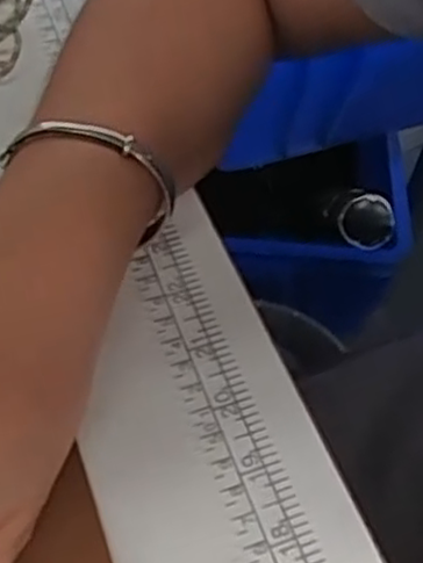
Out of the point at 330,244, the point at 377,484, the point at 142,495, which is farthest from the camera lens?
the point at 330,244

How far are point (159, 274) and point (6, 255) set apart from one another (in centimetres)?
8.6

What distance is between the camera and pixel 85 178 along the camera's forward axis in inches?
10.15

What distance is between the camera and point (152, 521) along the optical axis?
25.8 cm

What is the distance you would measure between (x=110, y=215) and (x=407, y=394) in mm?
281

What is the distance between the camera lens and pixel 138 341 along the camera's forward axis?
0.975 feet

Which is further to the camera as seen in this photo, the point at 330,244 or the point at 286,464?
the point at 330,244

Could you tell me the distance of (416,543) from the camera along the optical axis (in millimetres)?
400

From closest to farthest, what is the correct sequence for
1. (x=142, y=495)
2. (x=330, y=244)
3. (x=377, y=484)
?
(x=142, y=495) → (x=377, y=484) → (x=330, y=244)

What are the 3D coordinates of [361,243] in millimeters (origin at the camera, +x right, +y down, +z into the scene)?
(160, -41, 851)

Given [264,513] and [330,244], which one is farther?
[330,244]

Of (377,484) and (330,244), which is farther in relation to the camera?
(330,244)

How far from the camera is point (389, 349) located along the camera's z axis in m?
0.534

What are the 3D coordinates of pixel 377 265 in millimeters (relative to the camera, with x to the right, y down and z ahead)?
(175, -17, 847)

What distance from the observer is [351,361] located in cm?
53.4

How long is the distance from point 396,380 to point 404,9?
0.813ft

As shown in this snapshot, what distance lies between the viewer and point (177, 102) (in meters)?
0.300

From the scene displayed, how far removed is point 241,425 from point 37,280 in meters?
0.092

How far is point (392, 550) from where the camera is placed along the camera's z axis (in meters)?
0.404

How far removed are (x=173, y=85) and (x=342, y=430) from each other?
0.826 ft

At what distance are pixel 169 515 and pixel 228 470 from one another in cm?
2.5

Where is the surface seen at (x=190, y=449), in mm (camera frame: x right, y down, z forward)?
(-7, 58, 273)

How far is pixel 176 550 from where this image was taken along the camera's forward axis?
25.3 centimetres
